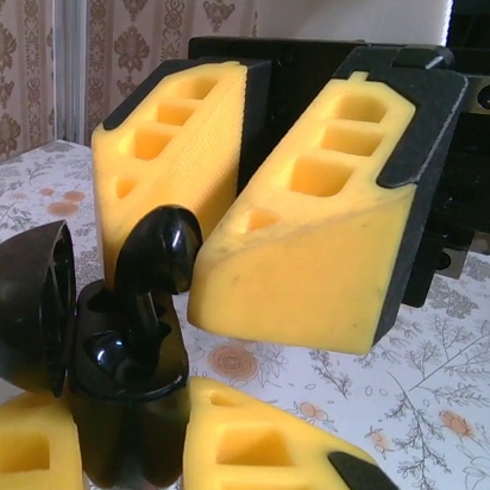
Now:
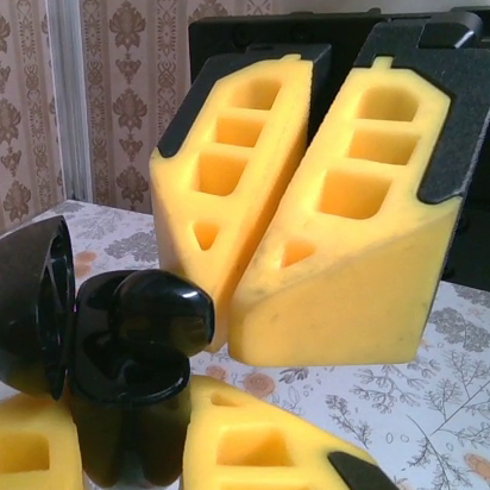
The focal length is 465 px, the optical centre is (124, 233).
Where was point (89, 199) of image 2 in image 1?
[80, 140]
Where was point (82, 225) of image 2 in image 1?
[72, 165]
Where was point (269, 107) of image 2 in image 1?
moved
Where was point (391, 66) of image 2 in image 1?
moved
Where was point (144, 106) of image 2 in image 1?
[146, 47]
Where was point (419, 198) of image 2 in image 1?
moved
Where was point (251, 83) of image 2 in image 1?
moved
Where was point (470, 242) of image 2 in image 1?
moved
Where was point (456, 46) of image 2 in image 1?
moved
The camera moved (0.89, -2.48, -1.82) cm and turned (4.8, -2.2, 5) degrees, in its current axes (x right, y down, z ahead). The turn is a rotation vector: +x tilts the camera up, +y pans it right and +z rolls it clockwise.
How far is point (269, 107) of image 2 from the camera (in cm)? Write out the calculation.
In image 1: it moved, so can't triangulate
Depth by eye ≈ 10.3 cm
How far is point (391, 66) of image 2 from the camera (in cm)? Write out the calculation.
In image 1: it moved, so can't triangulate
Depth by eye ≈ 9.3 cm
